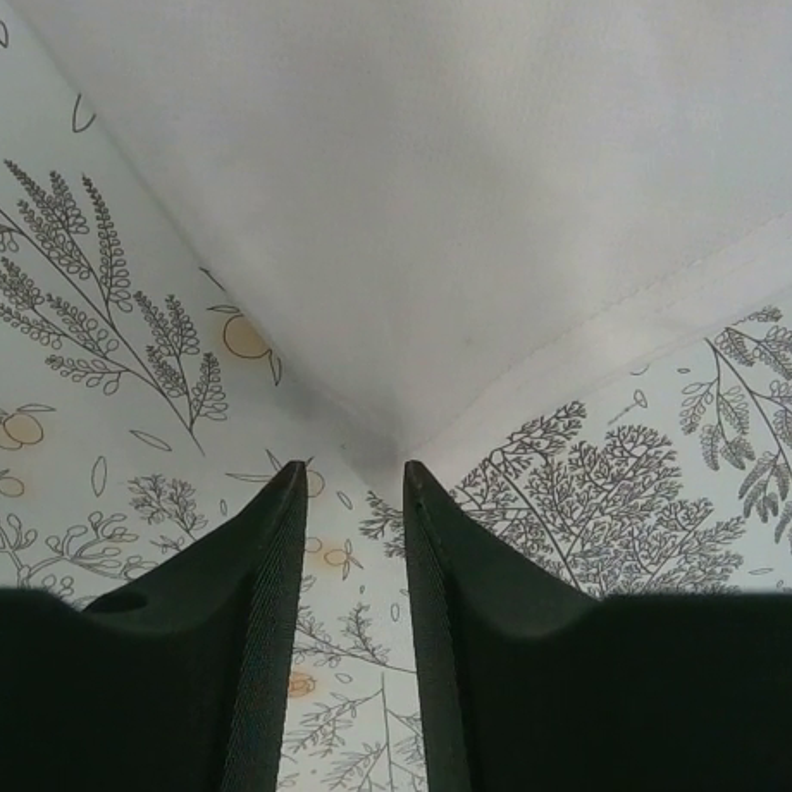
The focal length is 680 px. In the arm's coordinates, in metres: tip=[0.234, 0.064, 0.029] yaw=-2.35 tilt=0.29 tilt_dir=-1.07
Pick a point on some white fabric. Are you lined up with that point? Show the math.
White fabric: at (474, 185)
Where the gripper would land: (346, 419)
Error right in the image: about 0.026 m
Error up in the image: about 0.058 m
Image right, in the arm's axes = (cos(yaw), sin(yaw)) = (cos(-2.35), sin(-2.35)) = (-0.703, -0.711)
Image up, in the arm's axes = (-sin(yaw), cos(yaw)) = (0.711, -0.703)
Move = error right * image right + error up * image up = 0.026 * (-0.703, -0.711) + 0.058 * (0.711, -0.703) = (0.023, -0.059) m
Target = tip + move = (0.234, 0.064) + (0.023, -0.059) = (0.257, 0.005) m
Length of the move = sqrt(0.023^2 + (-0.059)^2) = 0.063 m
Lined up (within 0.02 m)? 0.063 >= 0.02, so no
